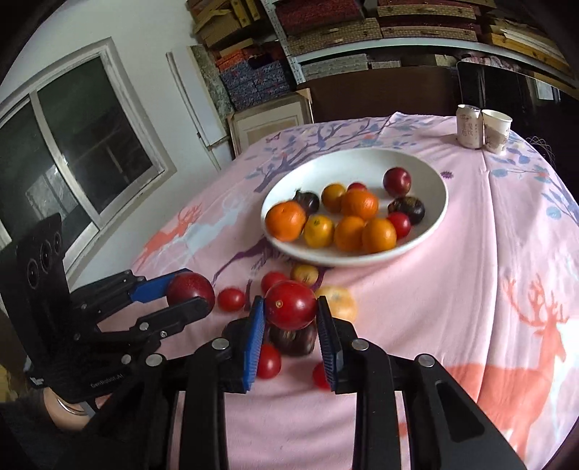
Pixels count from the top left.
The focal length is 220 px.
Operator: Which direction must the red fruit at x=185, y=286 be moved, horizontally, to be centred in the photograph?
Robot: right
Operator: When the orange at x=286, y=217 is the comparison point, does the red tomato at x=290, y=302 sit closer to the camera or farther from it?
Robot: closer
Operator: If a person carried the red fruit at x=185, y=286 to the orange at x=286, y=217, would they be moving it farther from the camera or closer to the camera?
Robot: farther
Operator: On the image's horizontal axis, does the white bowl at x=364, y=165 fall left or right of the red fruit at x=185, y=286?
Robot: right
